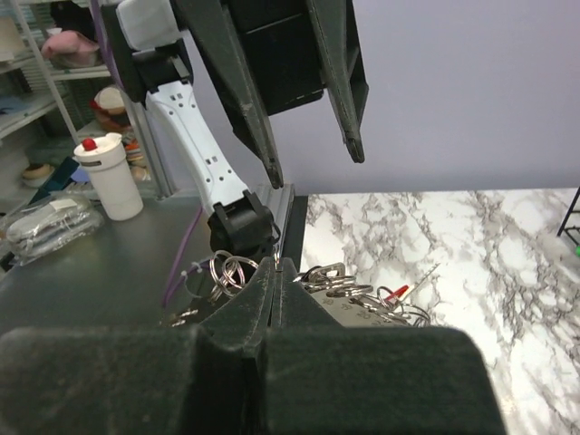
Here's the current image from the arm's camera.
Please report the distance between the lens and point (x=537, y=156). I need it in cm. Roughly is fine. 71 centimeters from the camera.
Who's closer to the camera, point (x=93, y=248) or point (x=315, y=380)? Looks like point (x=315, y=380).
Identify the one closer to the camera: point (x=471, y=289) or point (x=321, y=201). I'd say point (x=471, y=289).
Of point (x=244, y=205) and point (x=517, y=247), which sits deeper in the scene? Point (x=517, y=247) is further.
